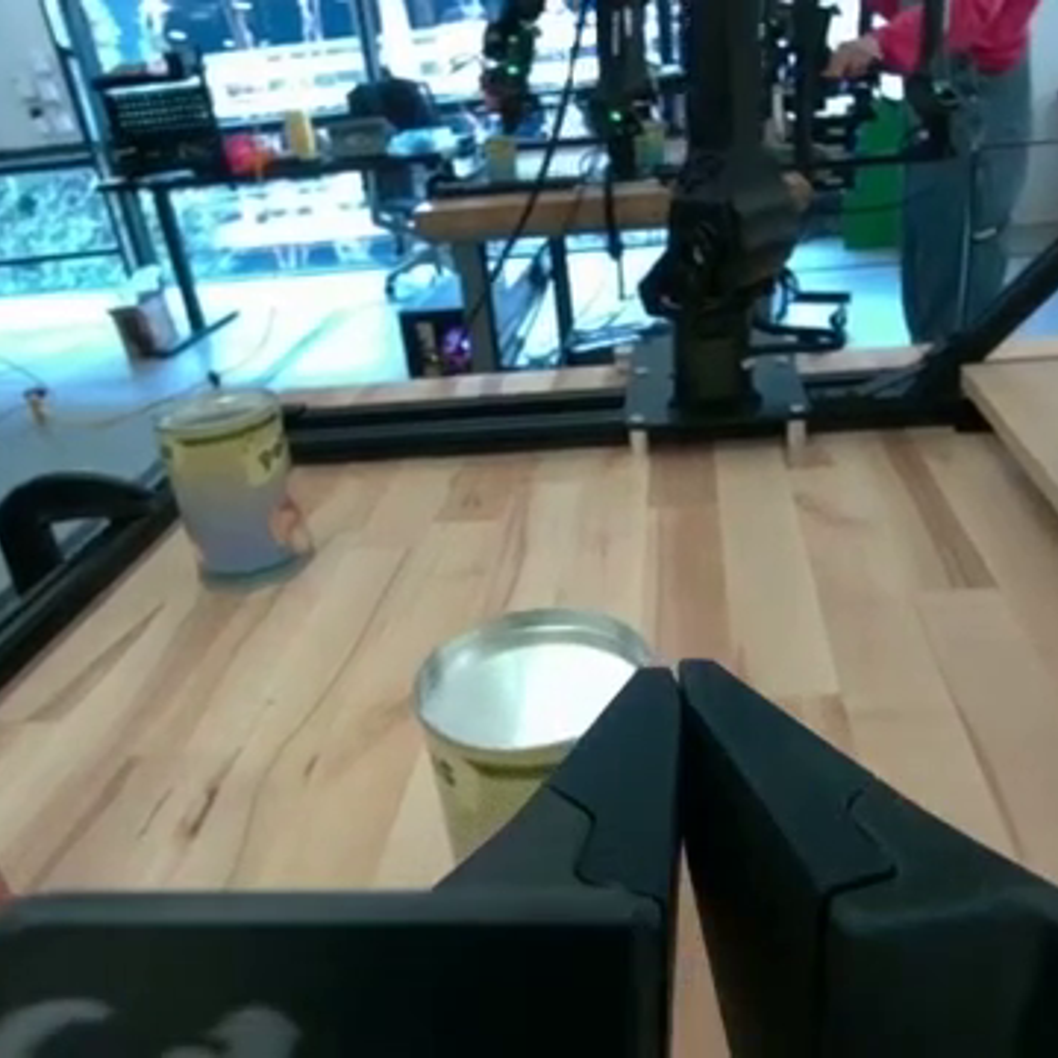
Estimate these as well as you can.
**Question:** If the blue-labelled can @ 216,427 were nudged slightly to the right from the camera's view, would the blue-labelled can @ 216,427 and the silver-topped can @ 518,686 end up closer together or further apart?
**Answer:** Closer together

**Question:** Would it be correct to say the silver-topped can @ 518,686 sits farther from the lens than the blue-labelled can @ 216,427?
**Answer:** No

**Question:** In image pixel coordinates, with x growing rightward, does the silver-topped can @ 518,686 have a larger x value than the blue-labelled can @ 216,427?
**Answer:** Yes

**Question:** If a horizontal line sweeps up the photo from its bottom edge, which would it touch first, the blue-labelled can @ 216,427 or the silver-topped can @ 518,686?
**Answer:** The silver-topped can

